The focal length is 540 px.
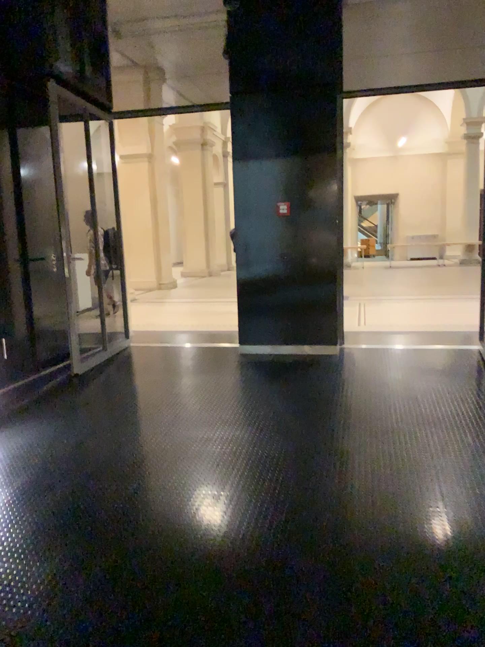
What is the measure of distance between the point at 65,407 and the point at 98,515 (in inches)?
74.2

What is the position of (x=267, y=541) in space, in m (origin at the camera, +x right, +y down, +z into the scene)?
(0.11, 1.00, 2.46)

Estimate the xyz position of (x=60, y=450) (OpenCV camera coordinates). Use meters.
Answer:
(-1.20, 0.84, 3.53)

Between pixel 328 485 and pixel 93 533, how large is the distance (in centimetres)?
123

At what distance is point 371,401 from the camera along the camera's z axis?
4.07 m

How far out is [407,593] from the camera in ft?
6.83

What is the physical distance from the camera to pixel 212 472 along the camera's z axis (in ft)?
10.2

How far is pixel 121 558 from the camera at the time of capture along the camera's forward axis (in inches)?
93.8

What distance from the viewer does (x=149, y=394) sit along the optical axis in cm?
458

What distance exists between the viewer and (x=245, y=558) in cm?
235

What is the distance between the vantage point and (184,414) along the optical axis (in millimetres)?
4039

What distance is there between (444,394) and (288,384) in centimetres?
125

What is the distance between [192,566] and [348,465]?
3.88 feet

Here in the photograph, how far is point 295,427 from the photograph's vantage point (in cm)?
369

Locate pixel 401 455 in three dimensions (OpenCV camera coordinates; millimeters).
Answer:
(943, 794, 3205)

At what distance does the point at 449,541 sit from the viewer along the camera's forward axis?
2402 mm

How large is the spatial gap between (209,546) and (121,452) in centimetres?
120

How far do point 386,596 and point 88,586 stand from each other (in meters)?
1.20
